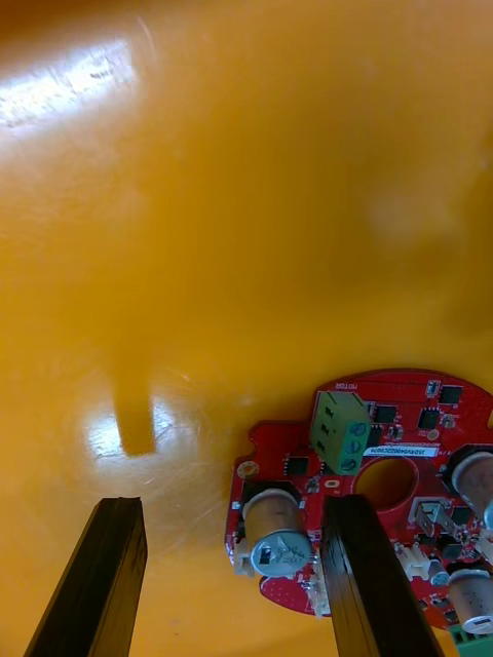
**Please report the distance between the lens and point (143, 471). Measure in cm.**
11.7 cm.

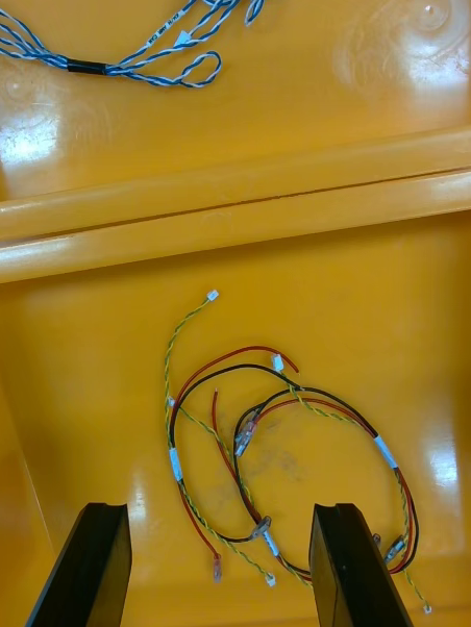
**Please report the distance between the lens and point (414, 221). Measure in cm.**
22.1 cm.

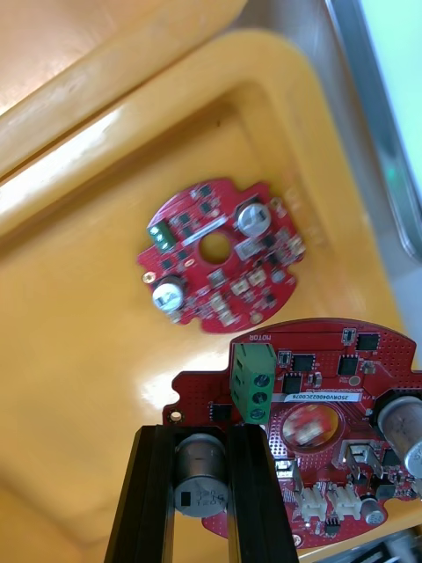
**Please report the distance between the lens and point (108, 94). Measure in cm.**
11.4 cm.

